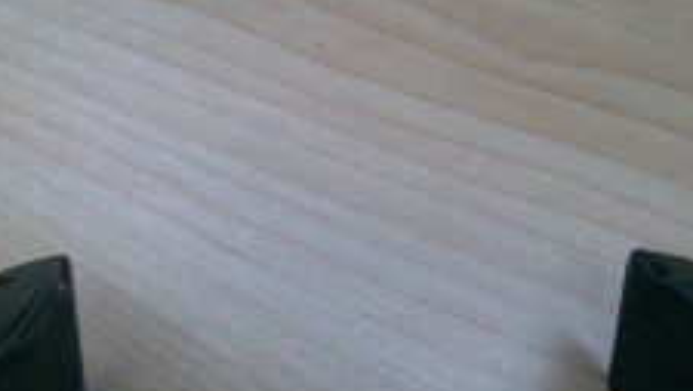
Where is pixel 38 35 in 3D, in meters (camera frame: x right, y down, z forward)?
(-0.063, -0.033, 0.135)

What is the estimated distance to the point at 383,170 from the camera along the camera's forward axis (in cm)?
12.2

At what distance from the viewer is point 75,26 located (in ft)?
0.449

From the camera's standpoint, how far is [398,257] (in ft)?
0.370

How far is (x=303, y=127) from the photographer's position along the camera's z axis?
126mm

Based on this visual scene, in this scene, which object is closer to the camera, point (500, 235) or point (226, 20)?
point (500, 235)

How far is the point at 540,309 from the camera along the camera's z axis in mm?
110

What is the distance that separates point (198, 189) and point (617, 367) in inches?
2.88

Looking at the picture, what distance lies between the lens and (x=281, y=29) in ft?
0.458

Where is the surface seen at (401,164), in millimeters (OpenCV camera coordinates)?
(10, -5, 123)

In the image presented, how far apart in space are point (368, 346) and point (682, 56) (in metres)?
0.090

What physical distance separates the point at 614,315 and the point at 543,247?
1.5 centimetres

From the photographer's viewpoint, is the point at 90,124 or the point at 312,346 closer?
the point at 312,346

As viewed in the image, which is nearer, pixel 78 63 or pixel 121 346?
pixel 121 346

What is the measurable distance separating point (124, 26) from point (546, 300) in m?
0.098

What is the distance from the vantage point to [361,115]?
12.9 centimetres

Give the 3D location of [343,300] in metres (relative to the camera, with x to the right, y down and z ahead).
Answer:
(-0.001, 0.017, 0.108)

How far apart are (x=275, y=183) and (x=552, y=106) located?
0.182 feet

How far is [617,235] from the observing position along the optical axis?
0.118 m

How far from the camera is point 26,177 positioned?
4.58 inches

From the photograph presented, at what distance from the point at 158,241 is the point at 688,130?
10.0 centimetres
